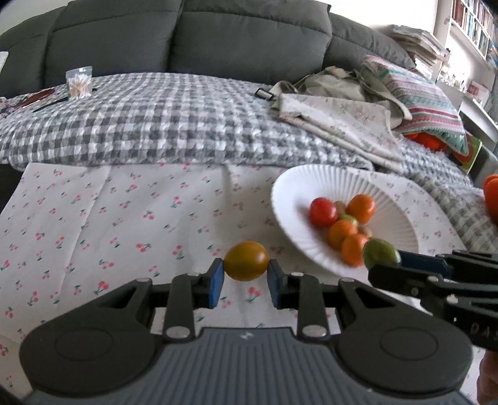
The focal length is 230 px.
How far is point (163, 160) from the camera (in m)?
0.337
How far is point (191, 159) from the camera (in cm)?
34.6
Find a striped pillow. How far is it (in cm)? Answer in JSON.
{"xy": [408, 86], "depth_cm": 51.3}
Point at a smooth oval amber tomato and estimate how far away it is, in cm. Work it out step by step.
Location: (246, 260)
Endpoints: (237, 244), (254, 279)
Size in pixels = √((254 - 237)² + (279 - 244)²) = 39 px
Physical size ≈ 2.5 cm
Depth = focal length × physical size / size in pixels = 230 × 2.5 / 39 = 14.7 cm
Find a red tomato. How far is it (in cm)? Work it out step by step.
Location: (322, 208)
Endpoints: (323, 197), (323, 227)
Size in pixels = 227 - 197 = 30 px
Physical size ≈ 3.6 cm
Depth = focal length × physical size / size in pixels = 230 × 3.6 / 30 = 27.6 cm
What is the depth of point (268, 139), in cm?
38.3
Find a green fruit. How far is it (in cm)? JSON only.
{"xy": [346, 217], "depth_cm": 27.6}
